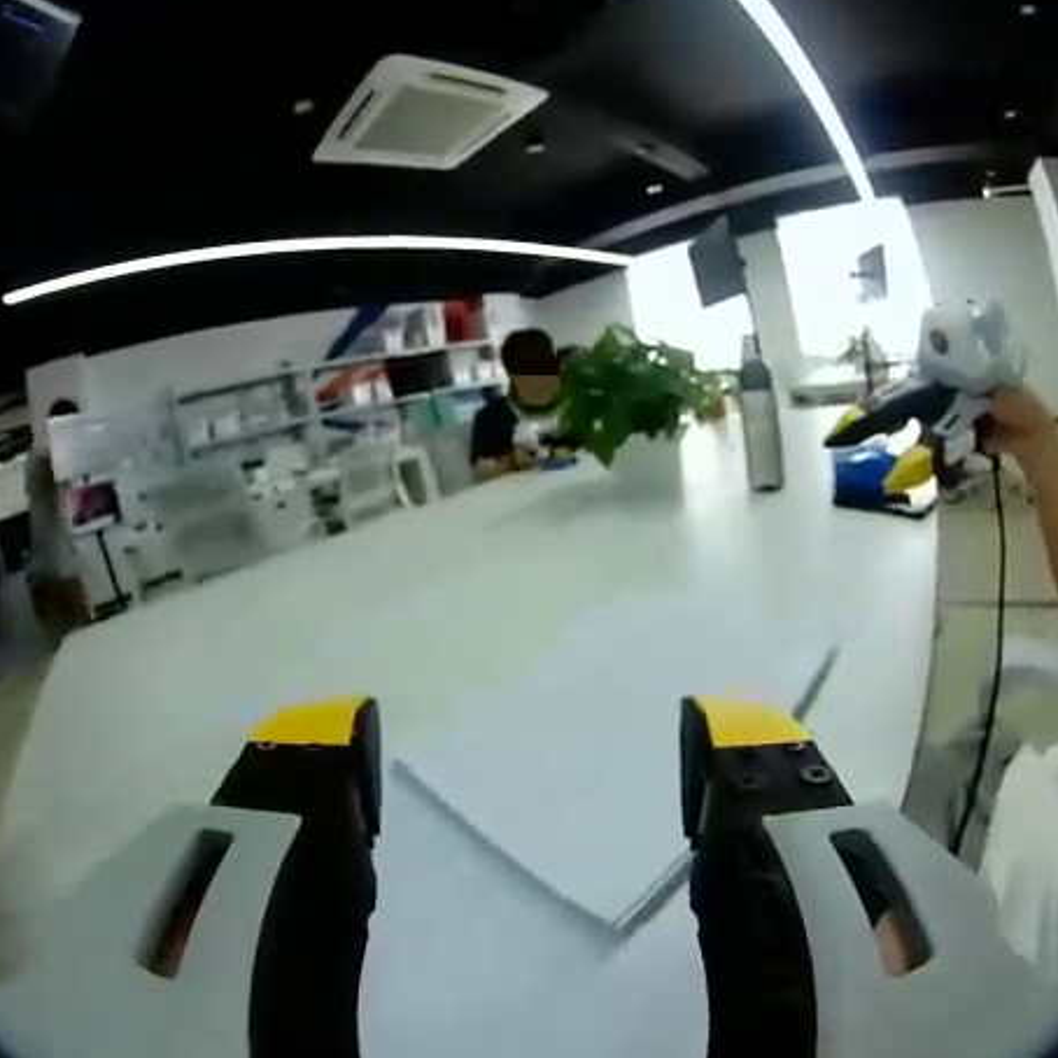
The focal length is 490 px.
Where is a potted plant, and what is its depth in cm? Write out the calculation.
Location: (632, 392)
Edge pixels: (567, 366), (682, 429)
Size in pixels = √((682 - 567)² + (429 - 366)²) = 131 px
Physical size ≈ 24.8 cm
Depth = focal length · physical size / size in pixels = 490 · 24.8 / 131 = 92.8 cm
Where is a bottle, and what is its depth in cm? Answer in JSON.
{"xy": [758, 390], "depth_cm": 79.0}
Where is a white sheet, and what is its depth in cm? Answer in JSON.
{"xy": [555, 765], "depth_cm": 29.9}
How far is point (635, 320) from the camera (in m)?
5.995
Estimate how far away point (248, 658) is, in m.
0.549
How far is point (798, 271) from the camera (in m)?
4.294
